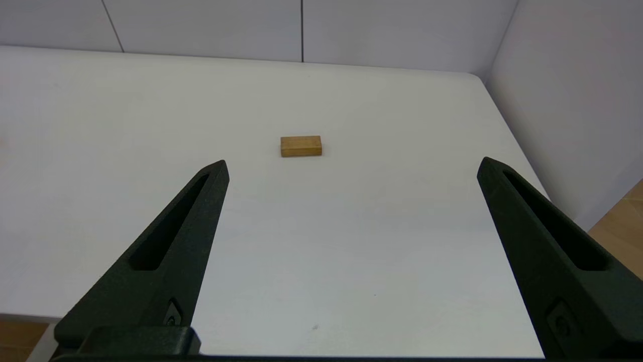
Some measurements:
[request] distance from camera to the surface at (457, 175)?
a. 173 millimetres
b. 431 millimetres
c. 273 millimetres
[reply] b. 431 millimetres
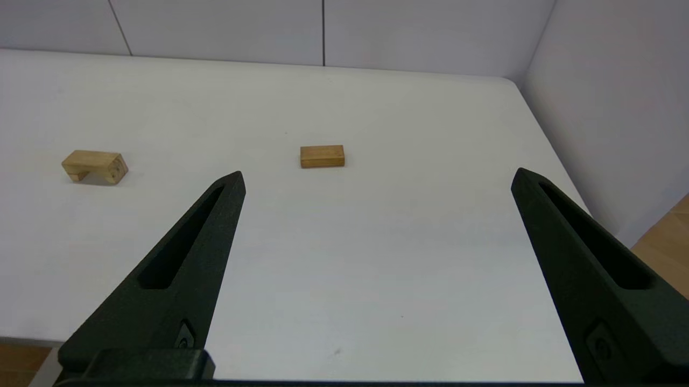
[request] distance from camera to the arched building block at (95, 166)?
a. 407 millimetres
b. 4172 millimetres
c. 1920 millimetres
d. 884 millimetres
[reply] a. 407 millimetres
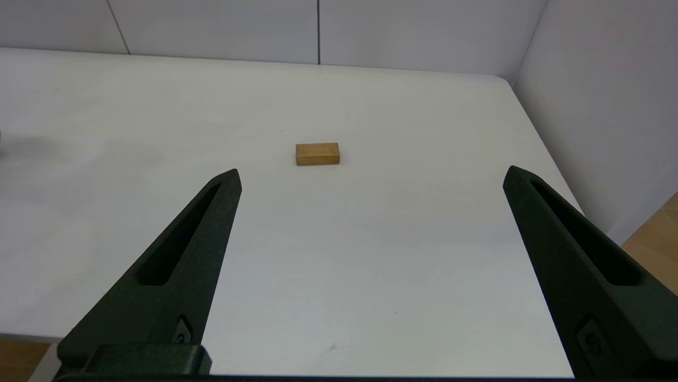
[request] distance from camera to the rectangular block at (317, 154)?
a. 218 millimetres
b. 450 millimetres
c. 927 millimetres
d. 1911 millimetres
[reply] b. 450 millimetres
